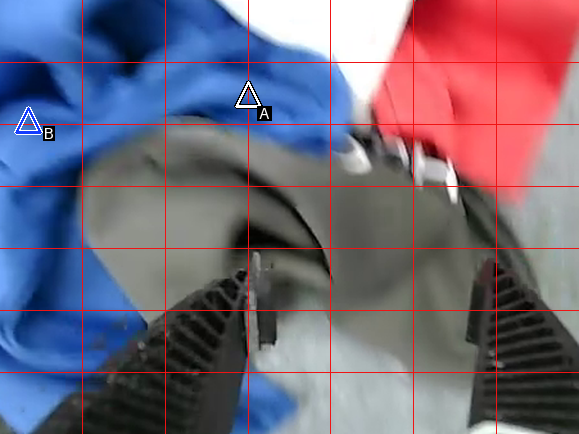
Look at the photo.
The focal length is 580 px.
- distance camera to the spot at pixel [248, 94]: 7.5 in
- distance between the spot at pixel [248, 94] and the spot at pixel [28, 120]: 2.9 in
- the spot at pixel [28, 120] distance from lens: 7.6 in
